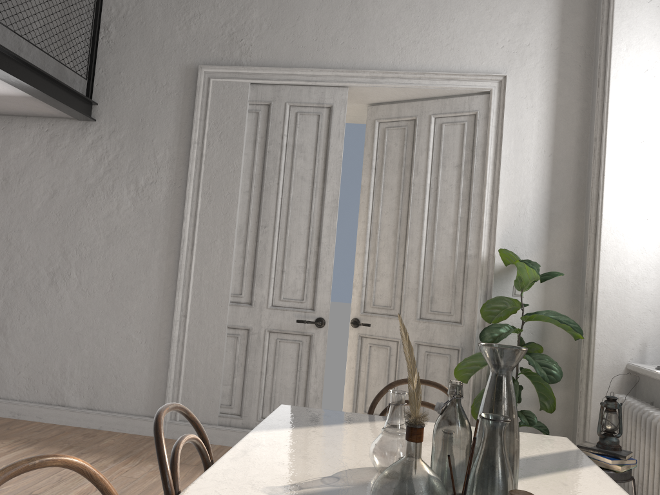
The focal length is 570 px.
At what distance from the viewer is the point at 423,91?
4421 mm

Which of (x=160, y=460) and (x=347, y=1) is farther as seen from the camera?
(x=347, y=1)

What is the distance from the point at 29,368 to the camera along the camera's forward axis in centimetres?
461

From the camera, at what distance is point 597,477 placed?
5.49 feet

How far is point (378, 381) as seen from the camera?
4541 millimetres

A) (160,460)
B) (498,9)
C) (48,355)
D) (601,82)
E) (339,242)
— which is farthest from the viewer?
(339,242)

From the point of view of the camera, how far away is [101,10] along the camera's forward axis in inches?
184

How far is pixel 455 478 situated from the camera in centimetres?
123

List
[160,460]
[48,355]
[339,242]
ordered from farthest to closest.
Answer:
1. [339,242]
2. [48,355]
3. [160,460]

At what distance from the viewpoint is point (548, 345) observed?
408 cm

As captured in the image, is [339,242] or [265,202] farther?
[339,242]

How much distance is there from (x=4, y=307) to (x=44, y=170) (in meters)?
1.17

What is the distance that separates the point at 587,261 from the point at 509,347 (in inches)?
108

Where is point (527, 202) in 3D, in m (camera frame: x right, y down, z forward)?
(1.44, -0.37, 4.17)

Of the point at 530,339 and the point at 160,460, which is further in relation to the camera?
the point at 530,339

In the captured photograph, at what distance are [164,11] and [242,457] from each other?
415 centimetres

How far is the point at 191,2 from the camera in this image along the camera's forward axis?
4638mm

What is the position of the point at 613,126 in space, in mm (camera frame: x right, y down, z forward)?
(1873, -834, 3771)

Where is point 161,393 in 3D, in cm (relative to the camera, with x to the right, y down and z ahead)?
(-131, 110, 445)

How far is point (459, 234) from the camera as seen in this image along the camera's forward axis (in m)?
4.31

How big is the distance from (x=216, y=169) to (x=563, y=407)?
3122 millimetres

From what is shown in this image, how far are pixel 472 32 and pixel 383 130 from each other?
3.27 feet

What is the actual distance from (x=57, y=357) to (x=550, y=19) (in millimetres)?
4619
